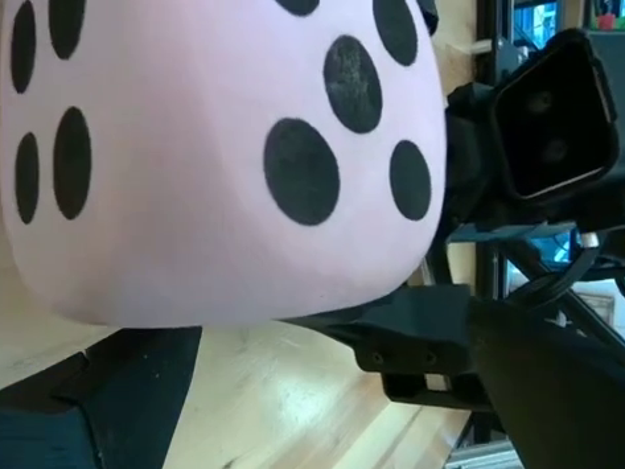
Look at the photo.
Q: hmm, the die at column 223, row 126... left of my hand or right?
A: left
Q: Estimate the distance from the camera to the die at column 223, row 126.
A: 61 mm
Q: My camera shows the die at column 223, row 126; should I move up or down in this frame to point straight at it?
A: up
